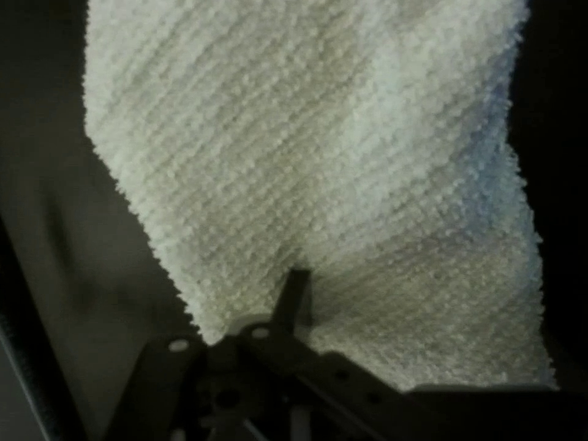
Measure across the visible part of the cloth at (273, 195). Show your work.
True size ≈ 12.1 cm
Endpoints: (125, 195), (525, 195)
Size in pixels = 525 − 125 = 400 px
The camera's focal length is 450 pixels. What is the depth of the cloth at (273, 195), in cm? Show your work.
Distance from the camera = focal length × true size / size in pixels = 450 × 12.1 / 400 = 13.6 cm
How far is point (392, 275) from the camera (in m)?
0.14
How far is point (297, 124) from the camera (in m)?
0.13
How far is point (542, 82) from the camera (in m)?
0.14
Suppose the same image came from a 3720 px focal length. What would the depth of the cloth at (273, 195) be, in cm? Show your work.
Distance from the camera = focal length × true size / size in pixels = 3720 × 12.1 / 400 = 112.5 cm
